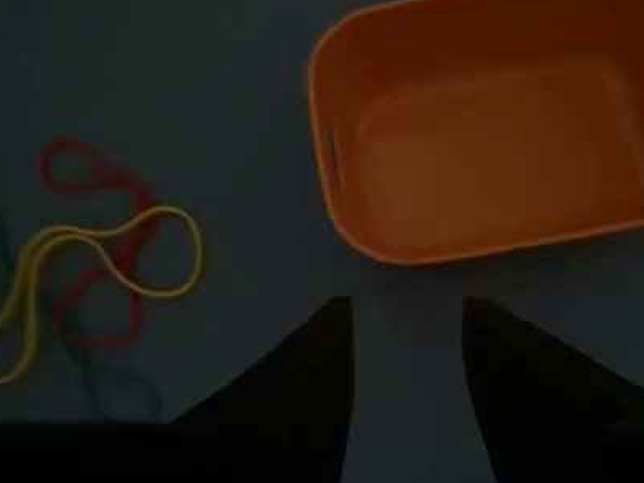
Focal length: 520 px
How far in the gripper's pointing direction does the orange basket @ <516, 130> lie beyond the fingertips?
15.4 centimetres from the fingertips.
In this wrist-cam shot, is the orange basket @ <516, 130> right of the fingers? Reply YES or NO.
YES
